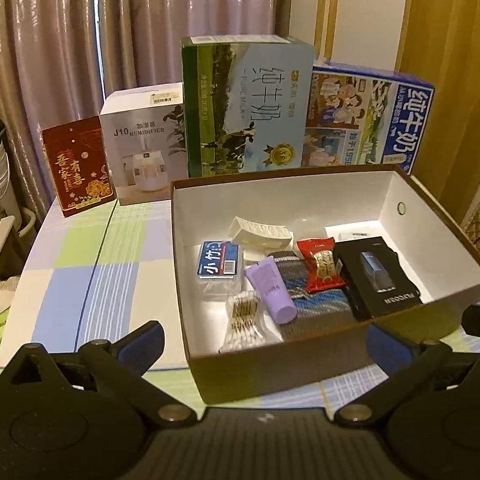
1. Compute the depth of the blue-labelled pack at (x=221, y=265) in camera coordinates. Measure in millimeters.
374 mm
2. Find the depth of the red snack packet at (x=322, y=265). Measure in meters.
0.378 m
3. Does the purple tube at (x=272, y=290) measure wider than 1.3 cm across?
yes
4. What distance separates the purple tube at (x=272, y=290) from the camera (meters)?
0.355 m
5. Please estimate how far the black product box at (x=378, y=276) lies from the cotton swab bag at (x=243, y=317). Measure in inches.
6.9 in
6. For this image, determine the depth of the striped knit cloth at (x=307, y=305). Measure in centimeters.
36.3 cm
